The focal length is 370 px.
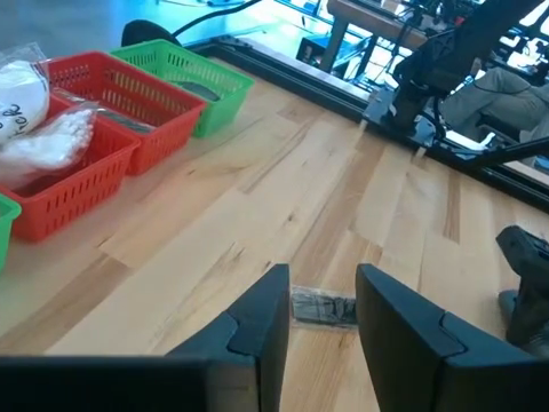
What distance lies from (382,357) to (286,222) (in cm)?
30.6

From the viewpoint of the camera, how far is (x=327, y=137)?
0.57 meters

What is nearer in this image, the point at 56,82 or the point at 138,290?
the point at 138,290

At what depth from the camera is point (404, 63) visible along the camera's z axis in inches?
23.11

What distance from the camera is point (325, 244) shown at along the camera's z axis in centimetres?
37.5

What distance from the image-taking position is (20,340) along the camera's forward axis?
23.1 cm

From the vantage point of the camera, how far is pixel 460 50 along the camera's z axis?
1.649 feet

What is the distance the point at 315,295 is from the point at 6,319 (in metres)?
0.22

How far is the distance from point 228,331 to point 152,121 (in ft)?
1.40

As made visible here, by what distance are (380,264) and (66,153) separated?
0.30 meters

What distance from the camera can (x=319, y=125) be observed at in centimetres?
59.6

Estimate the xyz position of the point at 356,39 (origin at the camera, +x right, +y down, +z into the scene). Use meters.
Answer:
(0.562, -1.140, 2.513)

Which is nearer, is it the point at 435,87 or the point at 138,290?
the point at 138,290

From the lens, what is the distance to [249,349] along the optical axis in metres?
0.06

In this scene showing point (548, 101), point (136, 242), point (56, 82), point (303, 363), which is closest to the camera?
point (303, 363)

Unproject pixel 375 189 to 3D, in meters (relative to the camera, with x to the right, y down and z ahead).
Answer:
(0.136, -0.022, 0.489)

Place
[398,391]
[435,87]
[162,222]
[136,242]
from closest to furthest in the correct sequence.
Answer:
[398,391], [136,242], [162,222], [435,87]

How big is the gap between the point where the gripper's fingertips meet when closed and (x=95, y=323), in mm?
205

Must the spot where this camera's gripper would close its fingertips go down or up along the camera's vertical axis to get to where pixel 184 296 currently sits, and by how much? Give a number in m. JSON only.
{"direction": "down", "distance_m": 0.049}

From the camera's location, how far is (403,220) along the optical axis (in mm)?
449

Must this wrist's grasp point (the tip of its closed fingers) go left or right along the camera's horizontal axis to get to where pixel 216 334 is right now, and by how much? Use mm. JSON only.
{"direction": "left", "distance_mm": 26}

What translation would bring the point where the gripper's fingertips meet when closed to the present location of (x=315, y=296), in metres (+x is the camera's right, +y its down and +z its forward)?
(0.019, 0.058, 0.209)

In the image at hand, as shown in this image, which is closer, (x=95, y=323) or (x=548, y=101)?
(x=95, y=323)

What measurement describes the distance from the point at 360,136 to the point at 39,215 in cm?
47.5

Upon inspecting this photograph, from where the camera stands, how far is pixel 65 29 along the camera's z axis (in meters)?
2.82

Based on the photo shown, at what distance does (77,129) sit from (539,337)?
43.7cm

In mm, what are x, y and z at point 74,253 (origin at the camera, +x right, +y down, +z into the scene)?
(-152, 36, 289)
